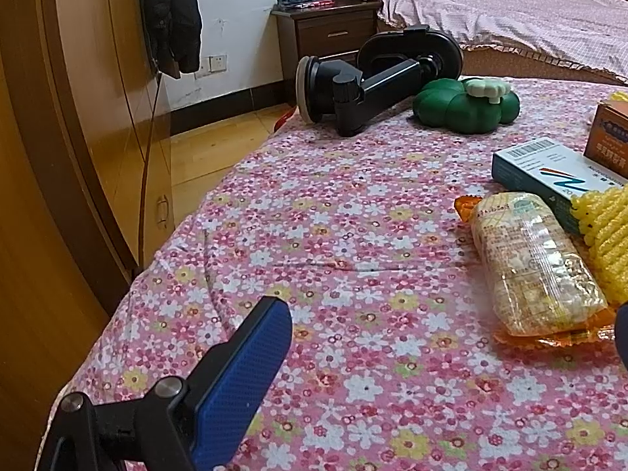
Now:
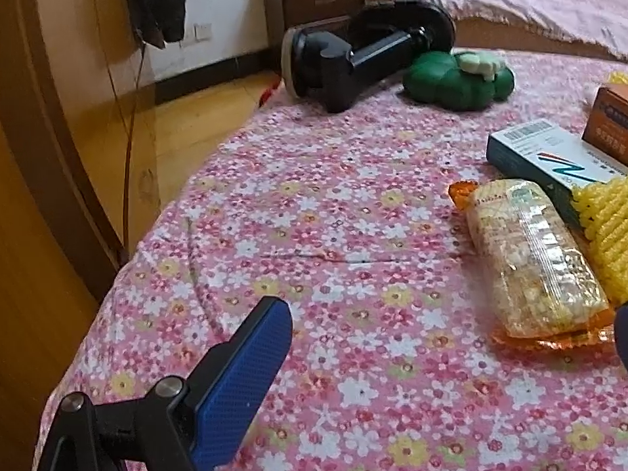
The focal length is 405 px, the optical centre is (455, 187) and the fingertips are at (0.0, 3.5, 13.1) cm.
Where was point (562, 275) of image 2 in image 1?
[562, 277]
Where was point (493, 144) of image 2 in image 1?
[497, 162]
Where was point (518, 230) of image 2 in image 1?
[519, 237]
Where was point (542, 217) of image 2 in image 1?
[542, 225]
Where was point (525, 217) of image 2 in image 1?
[526, 225]
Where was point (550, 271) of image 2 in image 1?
[549, 274]
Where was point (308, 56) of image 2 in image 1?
[320, 83]
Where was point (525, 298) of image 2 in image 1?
[525, 300]
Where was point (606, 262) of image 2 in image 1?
[604, 266]
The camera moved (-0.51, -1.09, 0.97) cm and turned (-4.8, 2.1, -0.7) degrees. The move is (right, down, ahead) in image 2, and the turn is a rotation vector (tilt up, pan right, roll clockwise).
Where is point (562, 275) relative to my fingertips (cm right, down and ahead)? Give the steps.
In image 1: (562, 277)
Lens distortion: small
Without the rotation = (562, 277) rotated by (4.8, -2.1, 0.7) degrees = (544, 243)
Parallax in y = 243 − 275 = -32 px
Pixels from centre = 243 − 187 = 56 px
Depth = (focal length × move down − pixels from centre × move ahead) / parallax = (405 × (-1.09) − 56 × 0.97) / (-32) = (-441.45 − 54.32) / (-32) = -495.77 / (-32) = 15.5 cm
Right of the camera ≈ 4.3 cm
Down from the camera ≈ 3.5 cm
From the fingertips = (right, down, depth) − fingertips = (4.3, 3.5, 15.5) − (0.0, 3.5, 13.1) = (4.3, 0.0, 2.4) cm
Would the fingertips close on that exact spot? no
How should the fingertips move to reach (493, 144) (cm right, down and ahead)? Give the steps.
In image 1: (497, 162)
Lens distortion: small
Without the rotation = (497, 162) rotated by (4.8, -2.1, 0.7) degrees = (483, 128)
Parallax in y = 128 − 144 = -16 px
Pixels from centre = 128 − 187 = -59 px
Depth = (focal length × move down − pixels from centre × move ahead) / parallax = (405 × (-1.09) − (-59) × 0.97) / (-16) = (-441.45 − (-57.23)) / (-16) = -384.22 / (-16) = 24.0 cm
Right of the camera = (x − centre x) × depth / focal length = (493 − 455) × 24.0 / 405 = 2.3 cm
Down from the camera = (y − centre y) × depth / focal length = (144 − 187) × 24.0 / 405 = -2.5 cm
From the fingertips = (right, down, depth) − fingertips = (2.3, -2.5, 24.0) − (0.0, 3.5, 13.1) = (2.3, -6.0, 10.9) cm
Would the fingertips close on that exact spot? no
